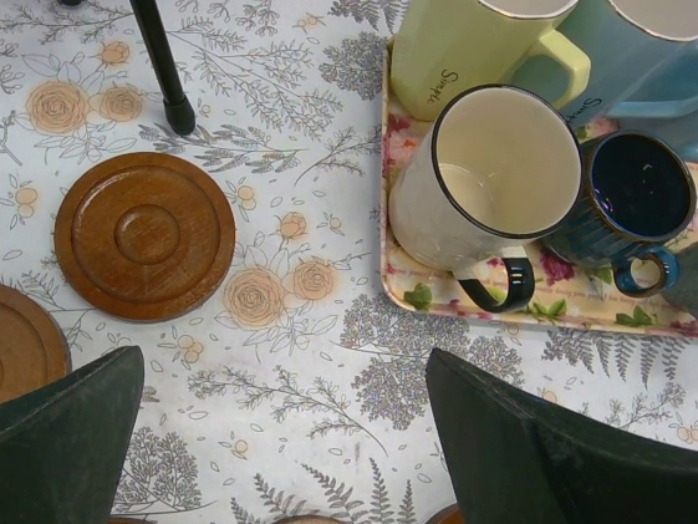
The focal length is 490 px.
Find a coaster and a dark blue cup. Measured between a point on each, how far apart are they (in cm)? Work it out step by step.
Coaster: at (146, 230), depth ≈ 30.8 cm
Dark blue cup: at (636, 202), depth ≈ 33.0 cm
Difference across the image ≈ 32.9 cm
Depth difference = 33.0 − 30.8 = 2.2 cm
Distance = √(difference across the image² + depth difference²) = √(32.9² + 2.2²) = 33.0 cm
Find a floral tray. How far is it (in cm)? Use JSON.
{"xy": [575, 298], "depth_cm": 34.8}
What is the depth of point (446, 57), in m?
0.290
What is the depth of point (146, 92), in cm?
33.4
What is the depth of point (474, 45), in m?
0.274
